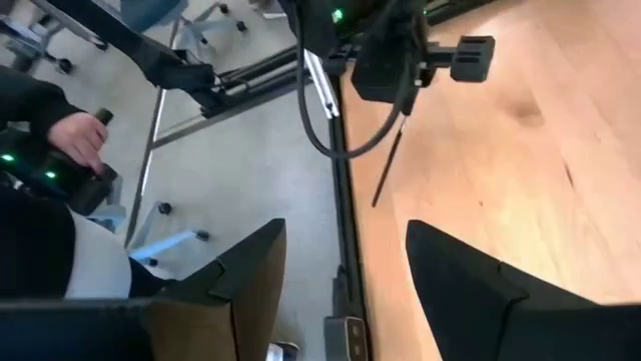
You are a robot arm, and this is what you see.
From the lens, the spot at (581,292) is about 292 millimetres away.
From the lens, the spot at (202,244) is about 1660 millimetres away.
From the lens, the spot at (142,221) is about 1809 millimetres away.
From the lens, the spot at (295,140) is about 1665 millimetres away.
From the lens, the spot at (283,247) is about 98 millimetres away.
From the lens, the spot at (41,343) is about 35 millimetres away.
